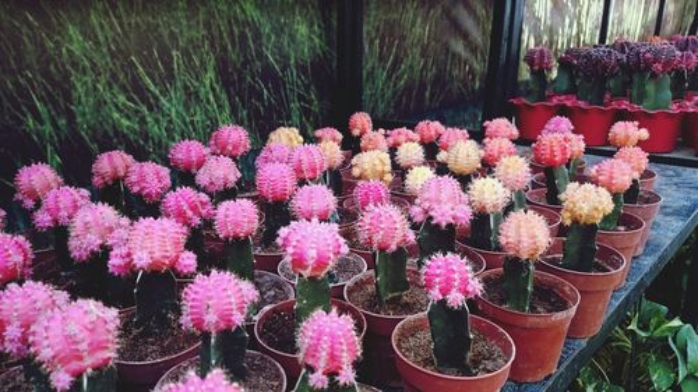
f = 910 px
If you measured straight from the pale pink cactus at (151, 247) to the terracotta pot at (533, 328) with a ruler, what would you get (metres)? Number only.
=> 0.276
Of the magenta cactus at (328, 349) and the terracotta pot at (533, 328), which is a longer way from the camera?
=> terracotta pot
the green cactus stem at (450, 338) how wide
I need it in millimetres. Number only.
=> 24
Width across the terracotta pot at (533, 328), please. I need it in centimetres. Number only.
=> 7.6
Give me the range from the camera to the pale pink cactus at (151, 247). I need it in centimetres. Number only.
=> 58.9
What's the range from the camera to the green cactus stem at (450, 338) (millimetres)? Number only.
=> 598
